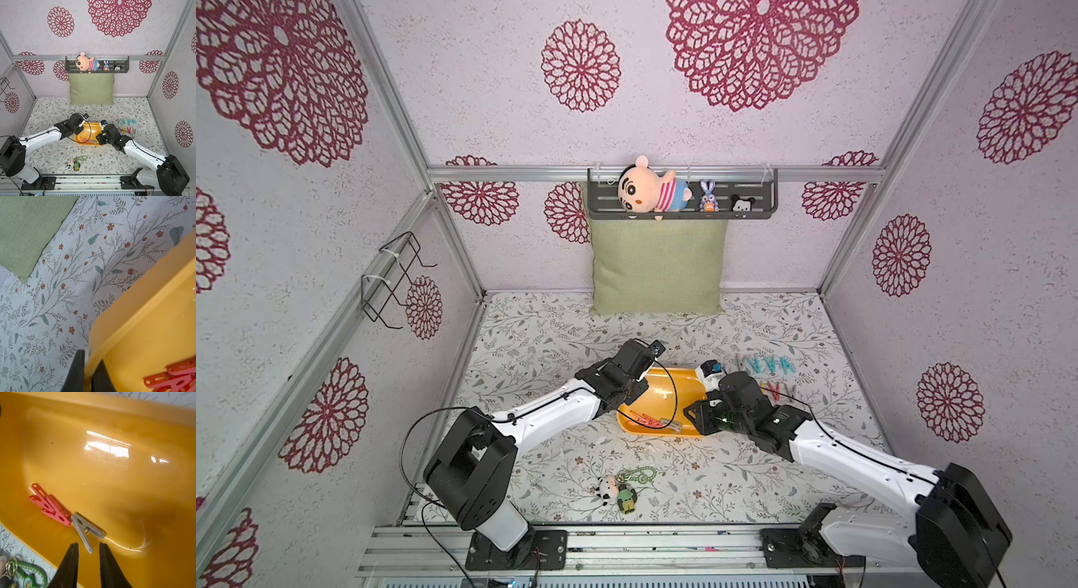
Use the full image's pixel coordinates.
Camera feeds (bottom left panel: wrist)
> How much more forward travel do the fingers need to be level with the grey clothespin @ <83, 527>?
6 cm
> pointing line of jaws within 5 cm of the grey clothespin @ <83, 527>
yes
